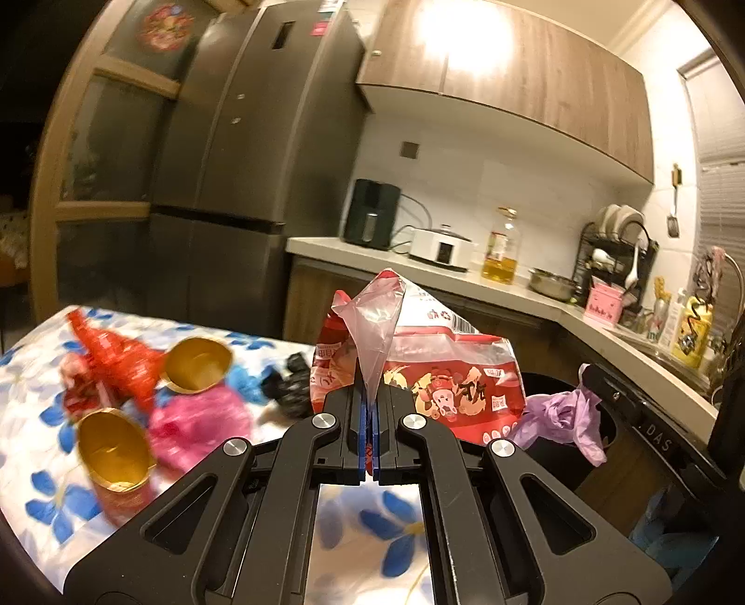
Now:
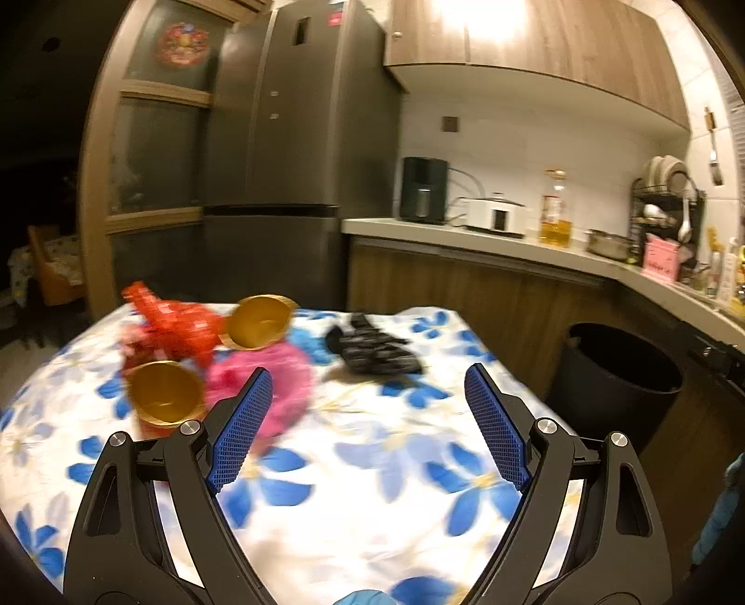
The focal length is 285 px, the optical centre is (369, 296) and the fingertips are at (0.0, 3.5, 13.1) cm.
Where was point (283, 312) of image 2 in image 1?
[222, 354]
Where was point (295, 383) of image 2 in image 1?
[234, 431]
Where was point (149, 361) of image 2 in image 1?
[93, 406]
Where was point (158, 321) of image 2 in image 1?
[98, 355]
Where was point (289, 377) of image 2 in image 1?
[229, 425]
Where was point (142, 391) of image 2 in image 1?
[89, 440]
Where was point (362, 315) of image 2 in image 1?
[300, 354]
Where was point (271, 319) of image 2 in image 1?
[208, 353]
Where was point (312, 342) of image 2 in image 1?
[249, 381]
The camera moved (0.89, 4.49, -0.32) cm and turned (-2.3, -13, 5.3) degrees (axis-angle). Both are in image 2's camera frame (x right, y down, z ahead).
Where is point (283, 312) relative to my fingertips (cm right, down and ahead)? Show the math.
In image 1: (222, 354)
Lens distortion: too large to triangulate
Depth by eye ≈ 30.3 cm
Right of the camera ≈ -9.5 cm
Down from the camera ≈ 1.8 cm
Offset = (right, down, depth) - fingertips = (-9.5, 1.8, 30.3) - (0.0, 3.5, 13.1) = (-9.5, -1.7, 17.2) cm
Between the fingers? no
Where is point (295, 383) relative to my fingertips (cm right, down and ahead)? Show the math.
In image 1: (234, 431)
Lens distortion: too large to triangulate
Depth by eye ≈ 25.9 cm
Right of the camera ≈ -7.1 cm
Down from the camera ≈ 8.3 cm
Offset = (right, down, depth) - fingertips = (-7.1, 8.3, 25.9) - (0.0, 3.5, 13.1) = (-7.1, 4.8, 12.8) cm
Between the fingers? no
